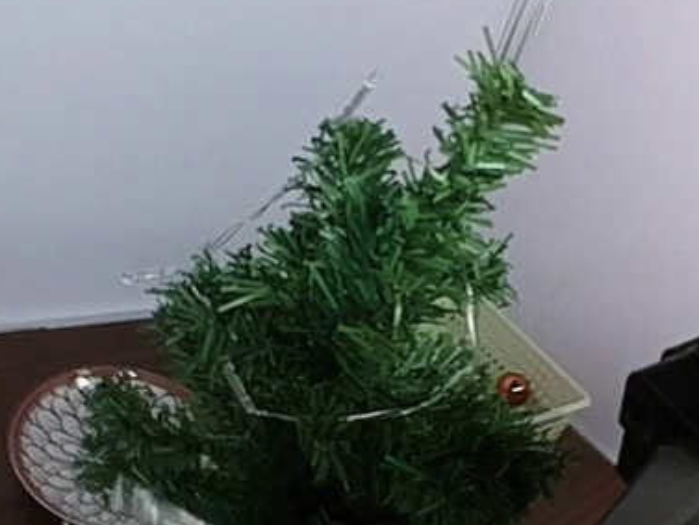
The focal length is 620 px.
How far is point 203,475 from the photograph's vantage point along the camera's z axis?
0.25m

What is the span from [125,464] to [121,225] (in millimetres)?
495

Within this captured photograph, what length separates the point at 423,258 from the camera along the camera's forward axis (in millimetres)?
244

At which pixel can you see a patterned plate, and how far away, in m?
(45,436), 0.528 m

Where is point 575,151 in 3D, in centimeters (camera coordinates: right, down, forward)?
(32.2, -16.0, 84.2)

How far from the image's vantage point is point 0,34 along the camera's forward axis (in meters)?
0.52

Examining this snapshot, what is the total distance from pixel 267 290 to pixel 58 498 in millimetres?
373

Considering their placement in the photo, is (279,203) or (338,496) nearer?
(338,496)

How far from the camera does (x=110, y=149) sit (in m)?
0.65

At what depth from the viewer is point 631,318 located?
0.79 metres

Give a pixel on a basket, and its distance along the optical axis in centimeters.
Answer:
[555,373], 76.9 centimeters

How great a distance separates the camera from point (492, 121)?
21.7 cm

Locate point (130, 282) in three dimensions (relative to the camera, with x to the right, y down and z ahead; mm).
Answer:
(-276, 26, 757)

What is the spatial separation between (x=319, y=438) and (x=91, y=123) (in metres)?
0.52

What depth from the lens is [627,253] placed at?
2.580ft

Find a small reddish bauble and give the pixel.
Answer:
(516, 388)

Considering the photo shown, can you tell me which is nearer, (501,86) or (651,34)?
(501,86)

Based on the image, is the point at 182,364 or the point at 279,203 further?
the point at 279,203

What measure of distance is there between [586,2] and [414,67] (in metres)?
0.27

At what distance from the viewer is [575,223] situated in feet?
2.80
